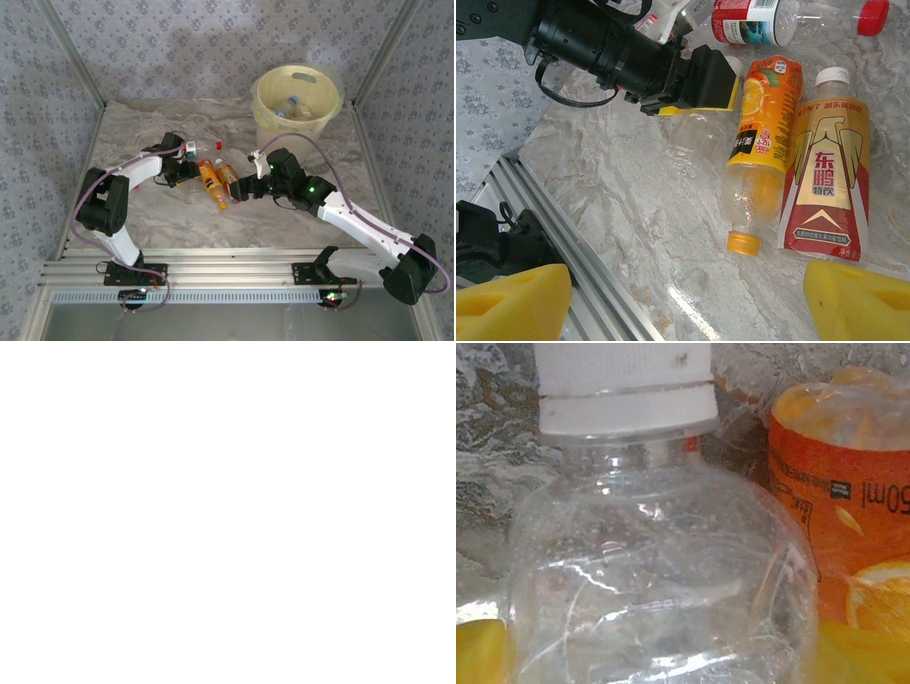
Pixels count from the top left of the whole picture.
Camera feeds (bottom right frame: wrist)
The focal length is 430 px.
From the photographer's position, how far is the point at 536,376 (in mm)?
90

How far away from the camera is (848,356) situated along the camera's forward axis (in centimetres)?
12.3

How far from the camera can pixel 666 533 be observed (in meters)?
0.07

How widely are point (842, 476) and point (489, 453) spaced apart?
0.07m

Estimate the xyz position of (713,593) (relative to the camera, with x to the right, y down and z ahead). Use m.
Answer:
(0.005, 0.013, 0.071)

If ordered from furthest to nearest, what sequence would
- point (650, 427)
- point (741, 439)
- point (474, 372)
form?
1. point (741, 439)
2. point (474, 372)
3. point (650, 427)

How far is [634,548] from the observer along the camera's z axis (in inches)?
2.72

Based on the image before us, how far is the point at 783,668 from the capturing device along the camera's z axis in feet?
0.27

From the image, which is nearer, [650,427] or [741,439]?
[650,427]

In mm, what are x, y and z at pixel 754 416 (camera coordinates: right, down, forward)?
(19, -26, 117)

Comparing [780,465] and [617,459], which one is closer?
[617,459]

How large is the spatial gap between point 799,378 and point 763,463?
2.5 centimetres

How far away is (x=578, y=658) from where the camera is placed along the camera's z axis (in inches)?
2.72

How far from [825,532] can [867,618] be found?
0.067 feet

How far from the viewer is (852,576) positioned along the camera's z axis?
0.09m

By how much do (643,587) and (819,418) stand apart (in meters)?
0.05

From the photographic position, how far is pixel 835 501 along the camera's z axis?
0.09 m
